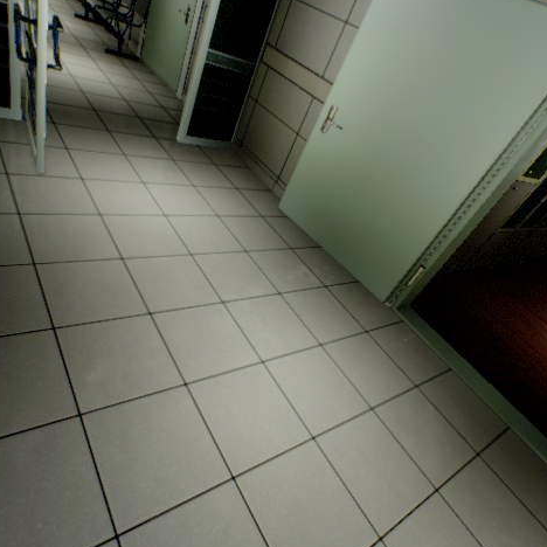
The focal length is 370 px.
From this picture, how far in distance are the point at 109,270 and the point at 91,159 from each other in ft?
4.84

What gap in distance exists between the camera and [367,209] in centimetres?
315

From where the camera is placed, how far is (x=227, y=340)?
218 centimetres

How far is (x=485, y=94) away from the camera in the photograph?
8.15 ft

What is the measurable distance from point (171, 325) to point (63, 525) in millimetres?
1069

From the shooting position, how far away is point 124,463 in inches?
56.3

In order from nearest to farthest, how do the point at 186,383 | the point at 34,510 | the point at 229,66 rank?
the point at 34,510 → the point at 186,383 → the point at 229,66

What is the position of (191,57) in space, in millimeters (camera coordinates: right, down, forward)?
(-1145, -2946, 5235)

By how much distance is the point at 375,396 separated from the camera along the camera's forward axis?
2.31m

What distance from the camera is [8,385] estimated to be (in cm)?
148

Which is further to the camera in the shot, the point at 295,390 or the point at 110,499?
the point at 295,390

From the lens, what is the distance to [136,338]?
1929 millimetres

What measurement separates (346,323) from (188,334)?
1.24 metres

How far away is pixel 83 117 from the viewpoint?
12.4 feet

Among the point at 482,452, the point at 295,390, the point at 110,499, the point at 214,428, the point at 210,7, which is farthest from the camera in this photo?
the point at 210,7

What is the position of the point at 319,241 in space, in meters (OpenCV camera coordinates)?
(0.42, -0.29, 3.53)

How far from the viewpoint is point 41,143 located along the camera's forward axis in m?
2.60

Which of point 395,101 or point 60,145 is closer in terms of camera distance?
point 395,101

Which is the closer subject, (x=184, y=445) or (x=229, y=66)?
(x=184, y=445)

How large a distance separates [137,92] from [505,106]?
4.38 metres

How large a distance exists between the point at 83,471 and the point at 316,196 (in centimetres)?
282

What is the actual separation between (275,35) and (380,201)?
226 cm

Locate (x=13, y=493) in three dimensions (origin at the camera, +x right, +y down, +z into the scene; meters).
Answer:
(-0.91, 0.77, 1.21)
